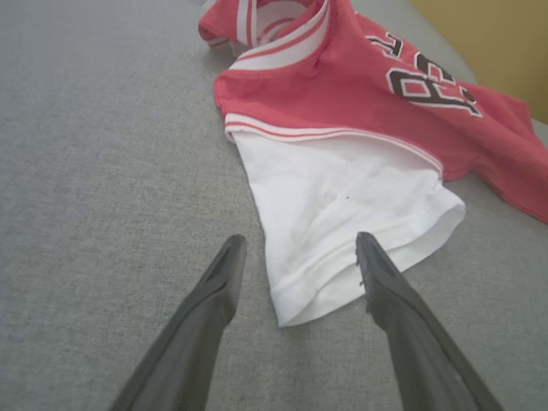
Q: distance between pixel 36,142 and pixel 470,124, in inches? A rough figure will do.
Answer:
Close to 11 in.
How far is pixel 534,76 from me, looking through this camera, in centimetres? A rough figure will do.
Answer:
52 cm from the camera.
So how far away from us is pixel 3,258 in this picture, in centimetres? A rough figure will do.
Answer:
It's roughly 12 cm from the lens.
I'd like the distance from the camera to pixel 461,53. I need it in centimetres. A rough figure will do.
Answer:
Looks like 71 cm.
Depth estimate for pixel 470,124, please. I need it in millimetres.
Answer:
That's 183 mm.
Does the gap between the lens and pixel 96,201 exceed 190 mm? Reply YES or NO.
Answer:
NO.
